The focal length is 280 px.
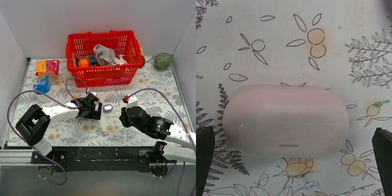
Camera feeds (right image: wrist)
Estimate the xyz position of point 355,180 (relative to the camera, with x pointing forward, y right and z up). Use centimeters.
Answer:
(18.6, 4.2, -5.6)

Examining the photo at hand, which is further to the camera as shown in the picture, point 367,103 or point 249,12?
point 367,103

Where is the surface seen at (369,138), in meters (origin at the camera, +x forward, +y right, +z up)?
(0.176, 0.049, -0.026)

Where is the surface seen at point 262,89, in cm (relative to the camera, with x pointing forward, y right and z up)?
(14.8, -1.7, 0.5)

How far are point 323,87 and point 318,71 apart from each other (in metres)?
0.01

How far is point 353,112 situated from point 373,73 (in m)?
0.03

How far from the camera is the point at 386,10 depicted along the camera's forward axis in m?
0.15

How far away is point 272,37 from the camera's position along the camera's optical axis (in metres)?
0.15

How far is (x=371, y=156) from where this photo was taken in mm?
181

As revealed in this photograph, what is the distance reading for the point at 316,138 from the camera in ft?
0.48

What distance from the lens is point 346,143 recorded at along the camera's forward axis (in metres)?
0.17

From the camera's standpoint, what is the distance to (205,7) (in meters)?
0.14

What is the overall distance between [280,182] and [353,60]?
0.09 metres

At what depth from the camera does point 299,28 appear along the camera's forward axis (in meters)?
0.15

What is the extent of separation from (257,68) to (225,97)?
2.4cm

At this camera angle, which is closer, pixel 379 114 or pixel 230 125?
pixel 230 125

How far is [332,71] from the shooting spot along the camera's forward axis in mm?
158

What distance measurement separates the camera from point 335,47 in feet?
0.50

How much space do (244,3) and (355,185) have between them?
5.37 inches

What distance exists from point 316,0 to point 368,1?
29 millimetres

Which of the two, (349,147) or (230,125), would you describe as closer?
(230,125)
